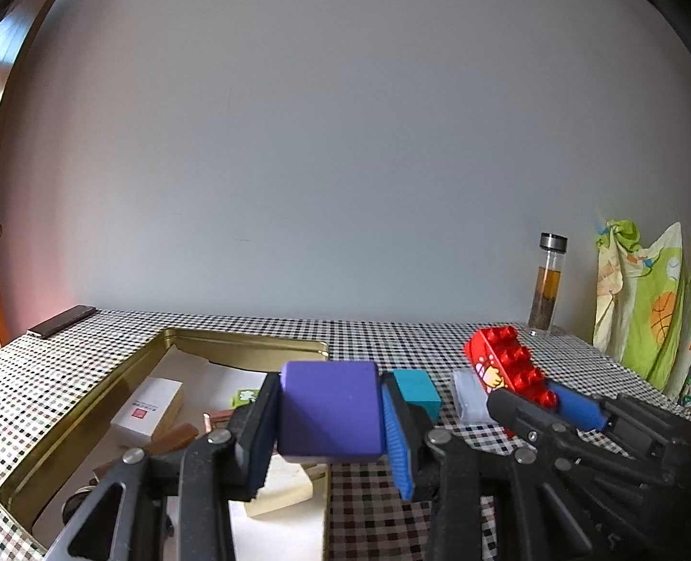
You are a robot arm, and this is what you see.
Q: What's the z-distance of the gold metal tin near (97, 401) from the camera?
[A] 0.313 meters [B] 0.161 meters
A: [B] 0.161 meters
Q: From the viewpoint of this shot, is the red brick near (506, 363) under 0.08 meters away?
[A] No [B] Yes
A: [A] No
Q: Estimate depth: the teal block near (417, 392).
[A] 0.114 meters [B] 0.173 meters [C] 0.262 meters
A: [C] 0.262 meters
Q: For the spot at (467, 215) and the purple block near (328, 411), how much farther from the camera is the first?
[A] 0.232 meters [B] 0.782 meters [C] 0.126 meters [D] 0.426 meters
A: [D] 0.426 meters
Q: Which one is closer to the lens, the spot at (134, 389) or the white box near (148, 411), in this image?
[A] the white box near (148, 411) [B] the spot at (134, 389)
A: [A] the white box near (148, 411)
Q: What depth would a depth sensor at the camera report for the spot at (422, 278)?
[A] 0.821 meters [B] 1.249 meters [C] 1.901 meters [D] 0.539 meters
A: [D] 0.539 meters
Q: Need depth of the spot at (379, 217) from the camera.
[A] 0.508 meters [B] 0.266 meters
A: [A] 0.508 meters
